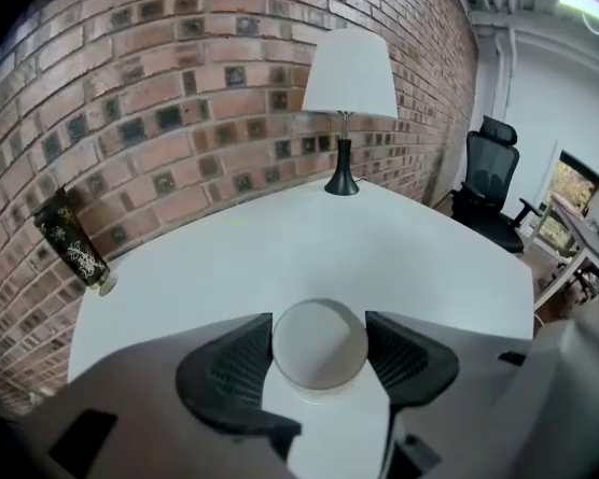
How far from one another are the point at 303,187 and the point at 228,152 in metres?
0.215

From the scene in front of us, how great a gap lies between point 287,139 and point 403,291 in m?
0.416

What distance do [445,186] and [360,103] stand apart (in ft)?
7.573

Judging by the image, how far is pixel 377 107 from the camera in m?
0.226

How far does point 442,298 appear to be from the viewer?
0.165 meters

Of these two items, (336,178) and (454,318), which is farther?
(336,178)

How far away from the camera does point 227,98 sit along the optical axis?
26.0 centimetres

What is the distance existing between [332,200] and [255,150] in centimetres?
22.0

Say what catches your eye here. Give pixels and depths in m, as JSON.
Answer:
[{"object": "small white cup", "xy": [319, 347], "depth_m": 0.069}]

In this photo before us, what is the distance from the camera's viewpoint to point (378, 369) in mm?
65

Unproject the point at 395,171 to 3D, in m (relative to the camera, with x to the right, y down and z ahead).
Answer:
(0.501, -0.362, 0.730)

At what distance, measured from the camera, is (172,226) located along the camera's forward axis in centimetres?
33.6

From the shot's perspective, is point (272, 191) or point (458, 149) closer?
point (272, 191)

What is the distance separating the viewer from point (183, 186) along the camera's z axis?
31.0 centimetres

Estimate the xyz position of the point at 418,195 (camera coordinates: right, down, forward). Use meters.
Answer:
(0.963, -0.365, 1.097)

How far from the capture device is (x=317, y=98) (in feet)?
0.804

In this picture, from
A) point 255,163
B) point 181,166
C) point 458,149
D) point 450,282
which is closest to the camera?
point 450,282

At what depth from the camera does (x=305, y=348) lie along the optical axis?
70 millimetres
